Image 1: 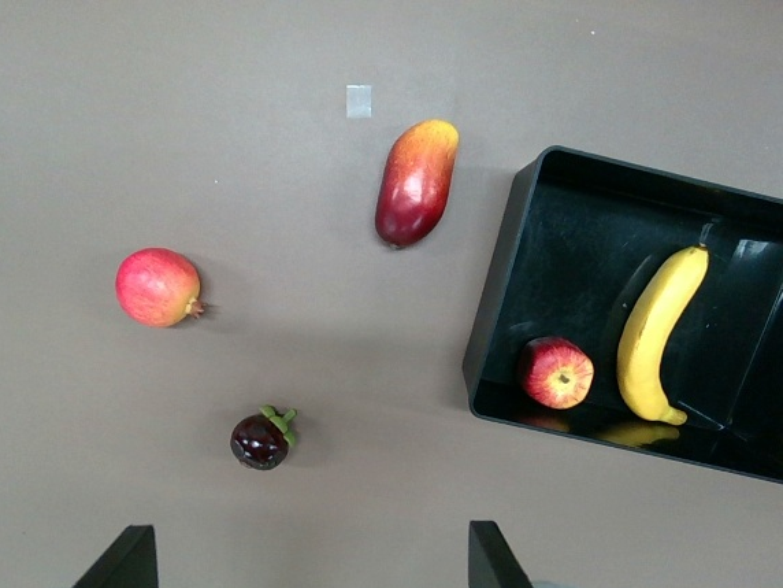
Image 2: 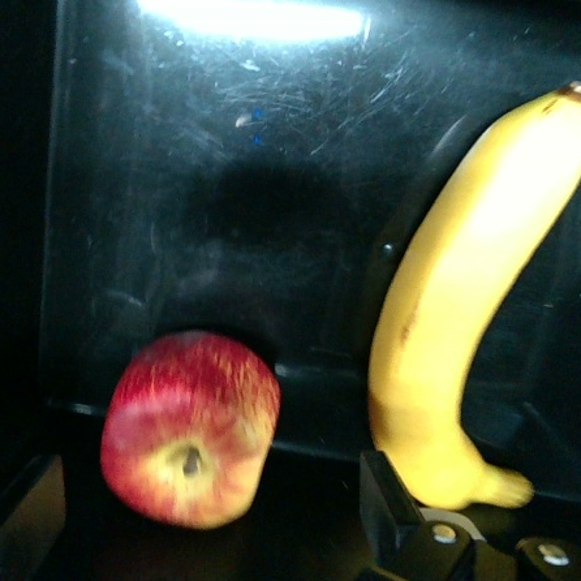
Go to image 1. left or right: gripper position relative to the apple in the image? Left
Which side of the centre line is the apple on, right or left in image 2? Left
